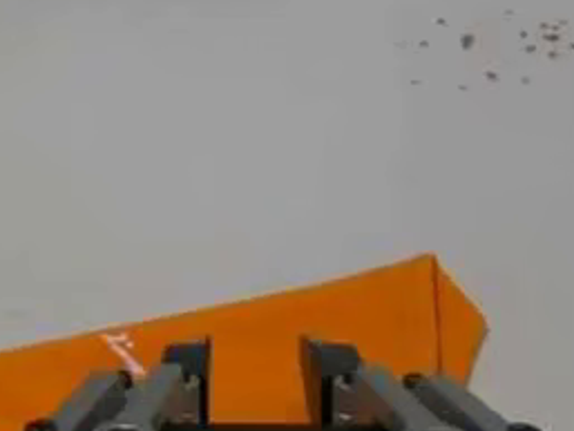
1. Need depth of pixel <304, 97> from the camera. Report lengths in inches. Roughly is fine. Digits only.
19
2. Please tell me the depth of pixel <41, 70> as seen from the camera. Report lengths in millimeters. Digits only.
539
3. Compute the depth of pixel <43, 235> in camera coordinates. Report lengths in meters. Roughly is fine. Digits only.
0.42
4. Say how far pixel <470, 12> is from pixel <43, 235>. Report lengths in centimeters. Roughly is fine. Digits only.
34
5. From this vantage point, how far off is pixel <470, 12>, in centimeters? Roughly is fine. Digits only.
54
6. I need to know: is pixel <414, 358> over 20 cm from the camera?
yes
